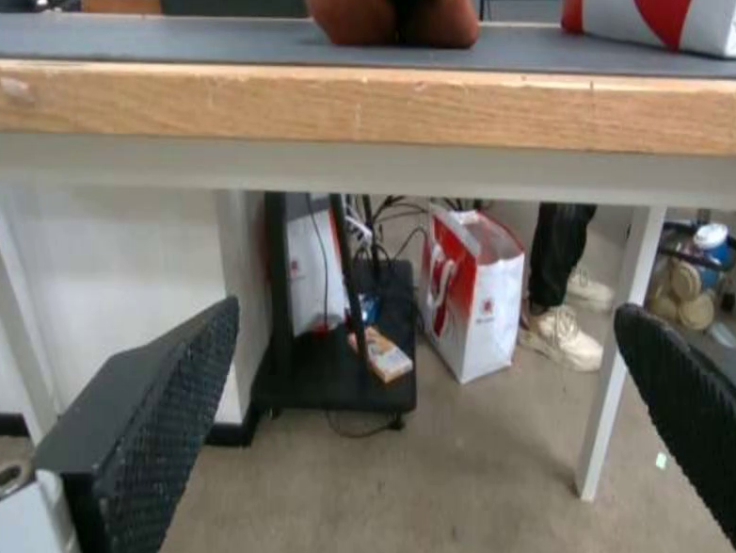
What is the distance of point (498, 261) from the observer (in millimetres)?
1250

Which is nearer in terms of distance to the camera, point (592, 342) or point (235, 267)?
point (235, 267)

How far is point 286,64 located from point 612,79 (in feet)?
0.51

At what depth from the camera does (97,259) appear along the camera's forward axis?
998mm

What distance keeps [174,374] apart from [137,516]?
0.02 m

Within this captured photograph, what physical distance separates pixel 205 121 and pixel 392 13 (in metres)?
0.17

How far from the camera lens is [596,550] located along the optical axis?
941 millimetres

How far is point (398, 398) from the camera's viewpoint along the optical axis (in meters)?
1.17

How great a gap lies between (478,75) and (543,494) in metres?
1.02

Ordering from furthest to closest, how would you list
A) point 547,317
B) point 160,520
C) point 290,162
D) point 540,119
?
point 547,317
point 290,162
point 540,119
point 160,520

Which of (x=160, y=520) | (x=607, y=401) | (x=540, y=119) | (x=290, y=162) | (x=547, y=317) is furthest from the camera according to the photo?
(x=547, y=317)

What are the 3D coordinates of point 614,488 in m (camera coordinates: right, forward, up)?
(0.590, 1.062, -0.382)

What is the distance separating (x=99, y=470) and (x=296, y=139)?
0.17 meters

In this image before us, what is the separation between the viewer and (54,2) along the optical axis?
754 millimetres

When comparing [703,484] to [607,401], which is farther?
[607,401]

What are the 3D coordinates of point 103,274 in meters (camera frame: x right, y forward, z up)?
(-0.570, 1.010, 0.002)

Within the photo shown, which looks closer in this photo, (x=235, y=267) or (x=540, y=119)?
(x=540, y=119)

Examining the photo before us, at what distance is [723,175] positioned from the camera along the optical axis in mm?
266

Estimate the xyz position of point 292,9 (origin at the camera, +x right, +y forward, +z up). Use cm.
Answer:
(-11.7, 73.2, 31.1)

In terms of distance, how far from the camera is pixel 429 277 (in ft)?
4.94

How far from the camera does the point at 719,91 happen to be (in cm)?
19.7

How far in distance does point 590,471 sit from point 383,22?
0.98 meters

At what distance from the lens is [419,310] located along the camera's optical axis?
1584 millimetres
